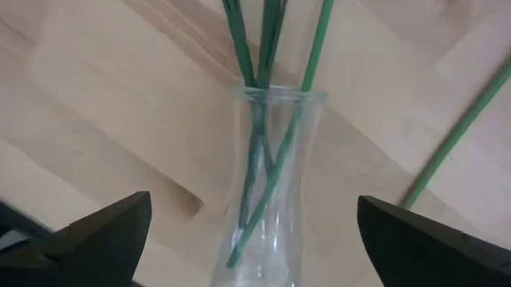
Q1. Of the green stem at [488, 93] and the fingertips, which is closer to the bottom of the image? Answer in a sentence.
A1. The fingertips are nearer the bottom of the image than the green stem at [488, 93].

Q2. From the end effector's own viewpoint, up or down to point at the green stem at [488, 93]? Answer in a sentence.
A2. To line up on the green stem at [488, 93], the camera view shows the gripper should go up.

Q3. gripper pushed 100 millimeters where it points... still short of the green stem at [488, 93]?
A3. No

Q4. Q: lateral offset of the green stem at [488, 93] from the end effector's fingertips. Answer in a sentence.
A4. The arm's lateral step to align the jaws with the green stem at [488, 93] is 127 millimeters to the right.

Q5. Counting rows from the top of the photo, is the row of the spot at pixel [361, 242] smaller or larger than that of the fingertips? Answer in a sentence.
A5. The row number is larger for the spot at pixel [361, 242].

